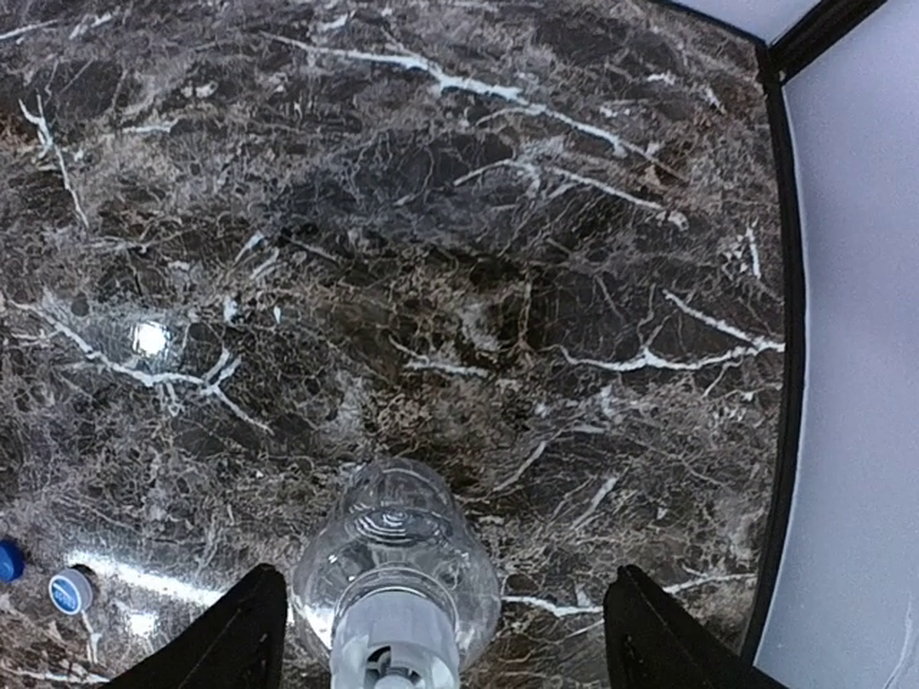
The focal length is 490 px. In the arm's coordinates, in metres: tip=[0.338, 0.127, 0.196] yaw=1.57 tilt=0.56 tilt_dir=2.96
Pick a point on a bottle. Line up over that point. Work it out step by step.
Bottle: pixel (397, 594)
Going straight down, the gripper lands at: (413, 469)
Offset right in the picture ≈ -0.011 m
Offset up in the picture ≈ -0.013 m
Picture right, in the arm's axes = (cos(yaw), sin(yaw)) = (cos(1.57), sin(1.57)) = (0.001, 1.000)
Picture up, in the arm's axes = (-sin(yaw), cos(yaw)) = (-1.000, 0.001)
Move = offset right × picture right + offset up × picture up = -0.011 × (0.001, 1.000) + (-0.013) × (-1.000, 0.001) = (0.013, -0.011) m
Goal = tip + move = (0.338, 0.127) + (0.013, -0.011) = (0.351, 0.116) m
Length of the move = √(0.013² + (-0.011)²) = 0.017 m
Lined up already (within 0.02 m)? 0.017 < 0.02, so yes
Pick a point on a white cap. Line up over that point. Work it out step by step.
White cap: pixel (68, 587)
Going straight down, the gripper lands at: (413, 469)
Offset right in the picture ≈ -0.237 m
Offset up in the picture ≈ -0.094 m
Picture right, in the arm's axes = (cos(yaw), sin(yaw)) = (cos(1.57), sin(1.57)) = (0.001, 1.000)
Picture up, in the arm's axes = (-sin(yaw), cos(yaw)) = (-1.000, 0.001)
Move = offset right × picture right + offset up × picture up = -0.237 × (0.001, 1.000) + (-0.094) × (-1.000, 0.001) = (0.094, -0.237) m
Goal = tip + move = (0.338, 0.127) + (0.094, -0.237) = (0.432, -0.110) m
Length of the move = √(0.094² + (-0.237)²) = 0.255 m
Lined up already (within 0.02 m)? 0.255 ≥ 0.02, so no
